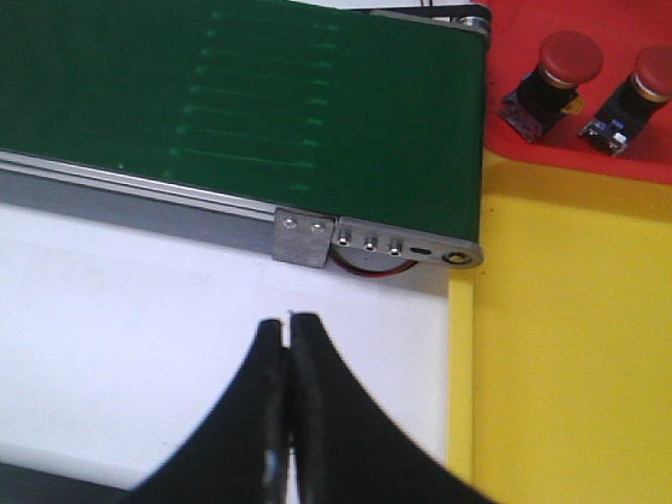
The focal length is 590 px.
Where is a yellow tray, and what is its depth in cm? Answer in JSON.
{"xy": [560, 336], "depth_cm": 36.4}
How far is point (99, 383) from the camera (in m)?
0.34
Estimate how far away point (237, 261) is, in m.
0.38
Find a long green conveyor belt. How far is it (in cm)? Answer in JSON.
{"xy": [203, 95], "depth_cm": 34.9}
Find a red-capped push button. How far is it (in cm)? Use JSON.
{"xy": [569, 53], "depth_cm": 36.4}
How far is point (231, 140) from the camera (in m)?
0.34
